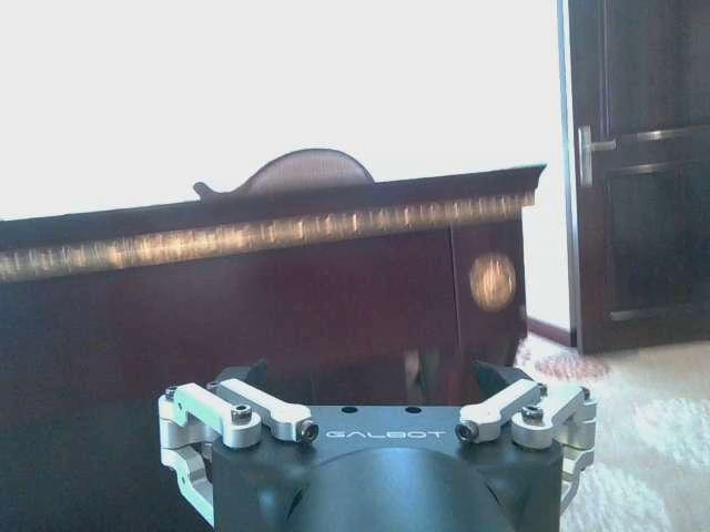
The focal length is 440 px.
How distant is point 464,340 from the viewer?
383mm

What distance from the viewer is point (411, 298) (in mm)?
379

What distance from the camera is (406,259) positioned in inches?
14.65
